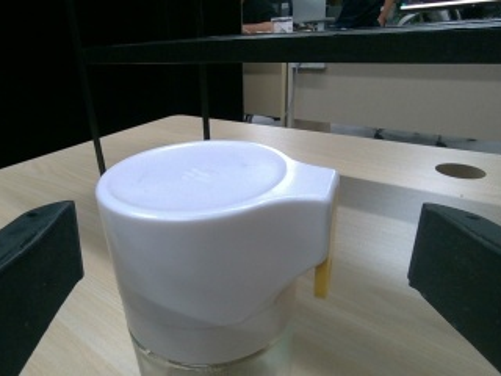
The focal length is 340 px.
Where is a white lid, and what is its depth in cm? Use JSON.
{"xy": [213, 227], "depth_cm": 7.9}
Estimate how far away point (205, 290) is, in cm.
8.7
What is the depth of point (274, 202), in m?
0.08
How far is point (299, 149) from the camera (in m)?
0.57
